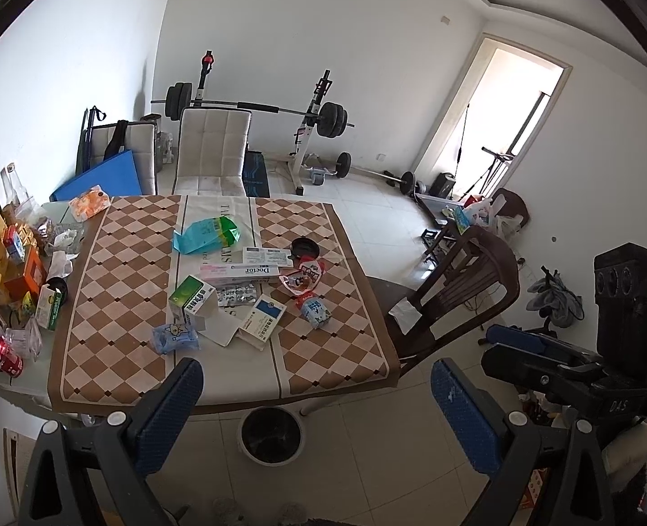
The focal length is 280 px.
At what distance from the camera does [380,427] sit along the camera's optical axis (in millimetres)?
1230

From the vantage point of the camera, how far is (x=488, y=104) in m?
2.711

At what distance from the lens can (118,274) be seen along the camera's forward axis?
1.895 feet

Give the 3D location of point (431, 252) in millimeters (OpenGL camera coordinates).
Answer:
(999, 101, -2428)

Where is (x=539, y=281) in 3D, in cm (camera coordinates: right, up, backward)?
(158.7, -10.6, -157.3)

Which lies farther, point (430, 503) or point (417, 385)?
point (417, 385)

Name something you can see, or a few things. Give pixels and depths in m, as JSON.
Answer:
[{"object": "checkered tablecloth", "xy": [129, 261], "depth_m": 0.617}, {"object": "blue wrapper", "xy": [176, 338], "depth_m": 0.502}, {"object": "small carton", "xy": [316, 311], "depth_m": 0.686}, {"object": "dark chair", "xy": [458, 288], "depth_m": 1.146}, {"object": "white chair", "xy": [212, 153], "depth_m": 1.407}, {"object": "blue-white box", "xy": [264, 322], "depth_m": 0.630}]

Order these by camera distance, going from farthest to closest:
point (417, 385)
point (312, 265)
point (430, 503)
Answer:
point (417, 385) → point (430, 503) → point (312, 265)

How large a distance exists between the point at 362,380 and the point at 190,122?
146.1cm

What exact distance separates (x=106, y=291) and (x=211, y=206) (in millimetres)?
453

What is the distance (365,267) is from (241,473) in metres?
1.596

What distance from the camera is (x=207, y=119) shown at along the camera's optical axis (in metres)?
1.269

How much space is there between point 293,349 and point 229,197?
59.9 centimetres

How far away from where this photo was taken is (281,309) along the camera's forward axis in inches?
26.61

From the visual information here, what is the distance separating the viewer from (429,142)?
303.4cm

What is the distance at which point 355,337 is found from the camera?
0.708 meters

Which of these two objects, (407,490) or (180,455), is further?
(407,490)

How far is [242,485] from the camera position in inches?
33.41
